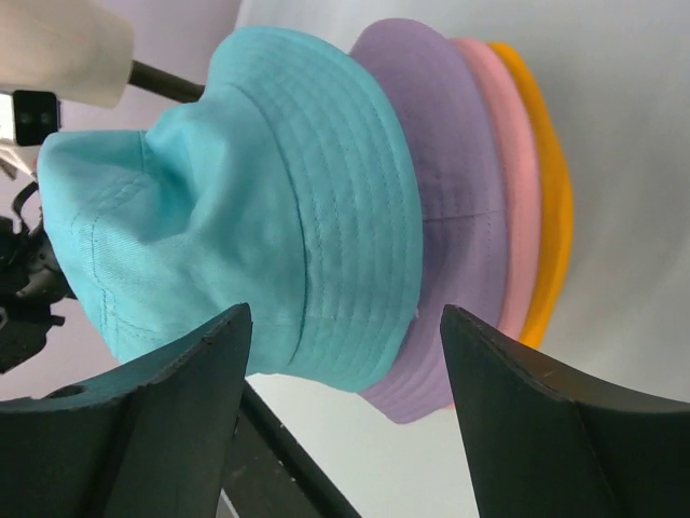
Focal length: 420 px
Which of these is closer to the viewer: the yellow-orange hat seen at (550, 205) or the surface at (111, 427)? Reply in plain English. Of the two, the yellow-orange hat seen at (550, 205) and the surface at (111, 427), the one nearest the camera is the surface at (111, 427).
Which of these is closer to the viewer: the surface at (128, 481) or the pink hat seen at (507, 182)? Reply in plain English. Of the two, the surface at (128, 481) and the pink hat seen at (507, 182), the one nearest the camera is the surface at (128, 481).
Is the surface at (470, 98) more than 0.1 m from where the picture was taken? yes
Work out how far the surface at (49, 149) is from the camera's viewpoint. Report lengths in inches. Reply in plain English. The surface at (49, 149) sits 7.1 in from the camera.
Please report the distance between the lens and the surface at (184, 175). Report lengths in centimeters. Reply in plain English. Relative to the camera, the surface at (184, 175) sits at a depth of 18.4 cm.
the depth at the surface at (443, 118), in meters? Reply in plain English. Along the camera's viewing axis, the surface at (443, 118) is 0.207 m out.
